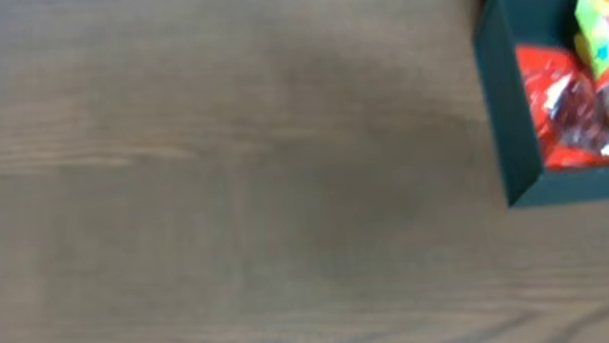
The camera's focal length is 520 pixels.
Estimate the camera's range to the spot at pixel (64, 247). 46.6 cm
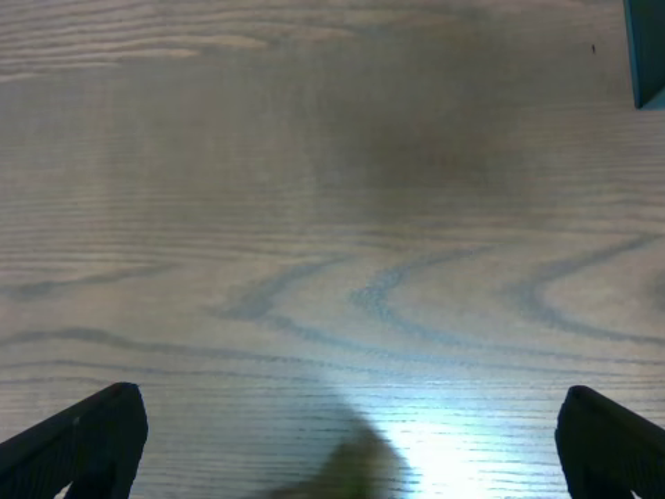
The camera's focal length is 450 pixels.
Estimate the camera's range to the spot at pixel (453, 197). 33.6 cm
